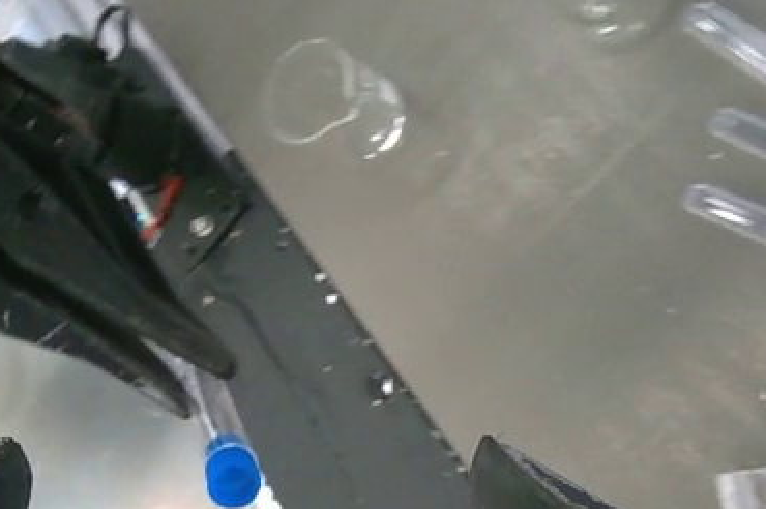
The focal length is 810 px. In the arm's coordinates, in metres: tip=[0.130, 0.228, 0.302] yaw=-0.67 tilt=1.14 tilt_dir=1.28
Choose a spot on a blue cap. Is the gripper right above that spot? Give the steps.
Blue cap: at (234, 478)
Where the gripper would land: (646, 459)
Gap right in the image ≈ -0.028 m
Gap up in the image ≈ -0.005 m
Image right, in the arm's axes = (cos(yaw), sin(yaw)) = (cos(-0.67), sin(-0.67)) = (0.784, -0.621)
Image up, in the arm's axes = (-sin(yaw), cos(yaw)) = (0.621, 0.784)
Move = gap right · image right + gap up · image up = -0.028 · (0.784, -0.621) + (-0.005) · (0.621, 0.784) = (-0.025, 0.013) m
Target = tip + move = (0.130, 0.228) + (-0.025, 0.013) = (0.105, 0.241) m
Length of the move = √((-0.025)² + 0.013²) = 0.028 m
Lined up (within 0.02 m)? 0.028 ≥ 0.02, so no
